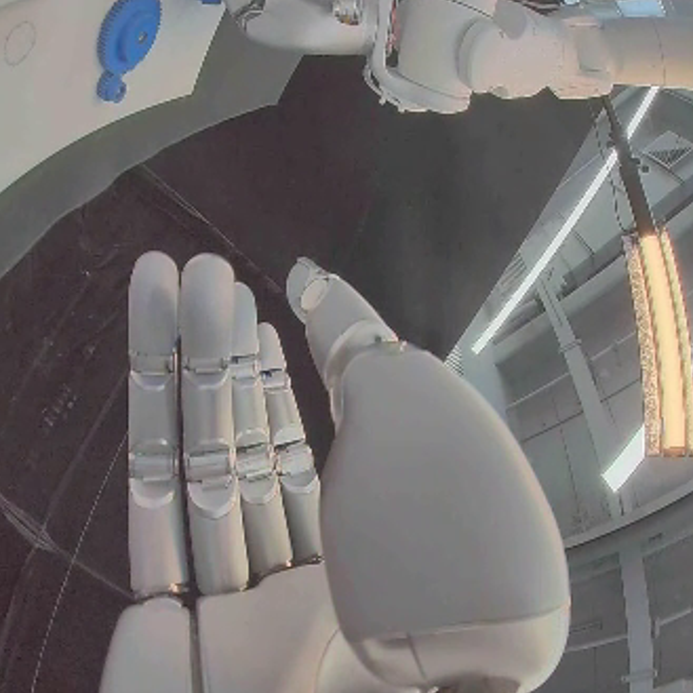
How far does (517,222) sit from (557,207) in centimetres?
239.5

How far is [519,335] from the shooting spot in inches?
119.01

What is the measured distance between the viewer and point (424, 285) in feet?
4.173

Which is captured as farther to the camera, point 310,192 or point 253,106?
point 310,192

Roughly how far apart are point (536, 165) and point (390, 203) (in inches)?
29.84

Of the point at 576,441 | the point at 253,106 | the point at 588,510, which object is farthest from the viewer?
the point at 576,441

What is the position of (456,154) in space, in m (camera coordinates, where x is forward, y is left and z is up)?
(1.034, -0.441, 0.638)

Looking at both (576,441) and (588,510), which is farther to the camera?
(576,441)

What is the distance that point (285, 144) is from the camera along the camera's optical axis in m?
0.905

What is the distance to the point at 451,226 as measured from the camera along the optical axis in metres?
1.169

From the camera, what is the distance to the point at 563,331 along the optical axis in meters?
2.197

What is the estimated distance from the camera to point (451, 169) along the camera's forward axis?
1058 millimetres

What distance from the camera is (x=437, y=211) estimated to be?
3.709 ft

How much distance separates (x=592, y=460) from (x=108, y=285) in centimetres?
322.9

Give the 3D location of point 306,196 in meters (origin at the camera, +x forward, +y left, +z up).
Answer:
(1.008, 0.146, 0.447)

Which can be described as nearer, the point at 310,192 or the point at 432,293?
the point at 310,192

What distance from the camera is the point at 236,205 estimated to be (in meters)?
0.949

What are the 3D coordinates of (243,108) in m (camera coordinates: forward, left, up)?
(0.502, 0.210, 0.402)

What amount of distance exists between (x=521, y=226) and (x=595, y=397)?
4.584 feet

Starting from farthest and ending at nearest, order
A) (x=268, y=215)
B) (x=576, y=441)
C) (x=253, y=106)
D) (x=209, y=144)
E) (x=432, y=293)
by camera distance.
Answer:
(x=576, y=441)
(x=432, y=293)
(x=268, y=215)
(x=209, y=144)
(x=253, y=106)

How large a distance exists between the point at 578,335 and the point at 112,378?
134.13 inches

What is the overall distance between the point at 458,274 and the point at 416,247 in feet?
0.833

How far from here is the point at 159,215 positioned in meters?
0.807
